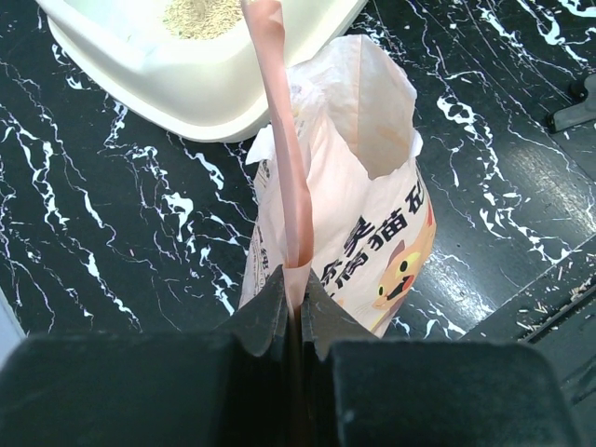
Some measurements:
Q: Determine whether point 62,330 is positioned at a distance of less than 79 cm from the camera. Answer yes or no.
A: Yes
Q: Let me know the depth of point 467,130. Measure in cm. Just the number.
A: 37.8
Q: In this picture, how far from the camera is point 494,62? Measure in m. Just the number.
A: 0.383
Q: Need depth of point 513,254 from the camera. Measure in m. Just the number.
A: 0.357
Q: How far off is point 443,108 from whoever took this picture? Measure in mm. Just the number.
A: 385
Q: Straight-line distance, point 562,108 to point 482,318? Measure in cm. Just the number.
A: 22.5
